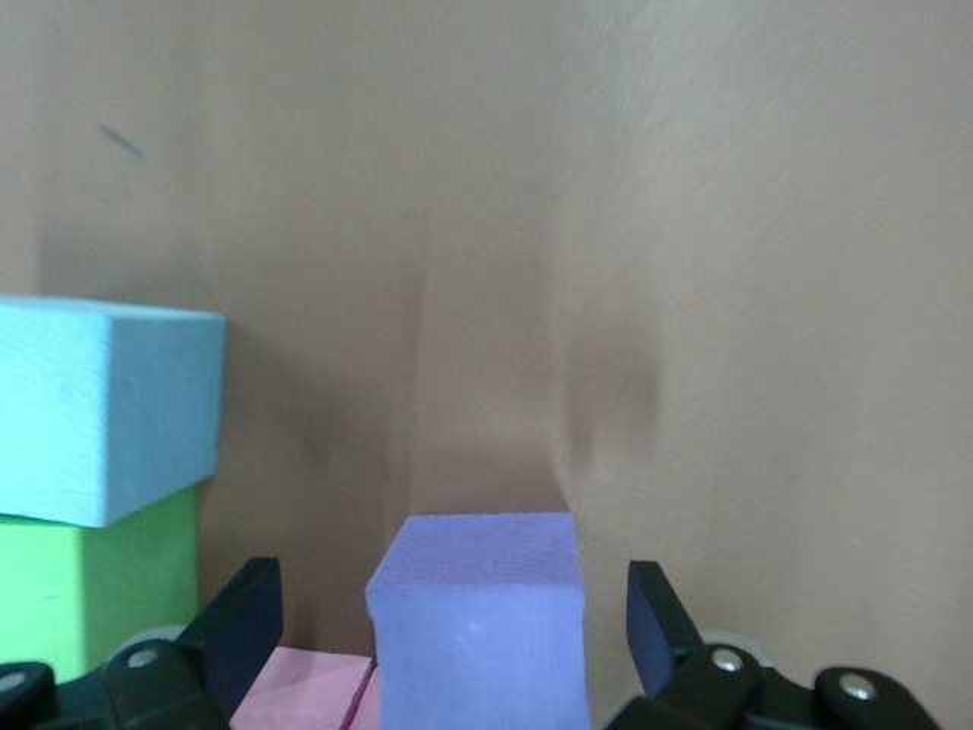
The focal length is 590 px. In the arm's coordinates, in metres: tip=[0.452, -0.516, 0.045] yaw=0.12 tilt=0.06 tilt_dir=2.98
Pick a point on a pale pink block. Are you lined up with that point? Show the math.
Pale pink block: pixel (306, 691)
Going straight down, the gripper lands at: (454, 594)
Error right in the picture ≈ -0.060 m
Error up in the picture ≈ -0.056 m
Picture right, in the arm's axes = (cos(yaw), sin(yaw)) = (cos(0.12), sin(0.12)) = (0.993, 0.120)
Picture up, in the arm's axes = (-sin(yaw), cos(yaw)) = (-0.120, 0.993)
Move = error right × picture right + error up × picture up = -0.060 × (0.993, 0.120) + (-0.056) × (-0.120, 0.993) = (-0.053, -0.063) m
New position = tip + move = (0.452, -0.516) + (-0.053, -0.063) = (0.399, -0.579) m
Length of the move = √((-0.053)² + (-0.063)²) = 0.082 m
Lined up (within 0.02 m)? 0.082 ≥ 0.02, so no
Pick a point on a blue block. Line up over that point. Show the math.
Blue block: pixel (110, 387)
Going straight down, the gripper lands at: (454, 594)
Error right in the picture ≈ -0.092 m
Error up in the picture ≈ 0.060 m
Picture right, in the arm's axes = (cos(yaw), sin(yaw)) = (cos(0.12), sin(0.12)) = (0.993, 0.120)
Picture up, in the arm's axes = (-sin(yaw), cos(yaw)) = (-0.120, 0.993)
Move = error right × picture right + error up × picture up = -0.092 × (0.993, 0.120) + 0.060 × (-0.120, 0.993) = (-0.099, 0.049) m
New position = tip + move = (0.452, -0.516) + (-0.099, 0.049) = (0.353, -0.467) m
Length of the move = √((-0.099)² + 0.049²) = 0.110 m
Lined up already (within 0.02 m)? 0.110 ≥ 0.02, so no
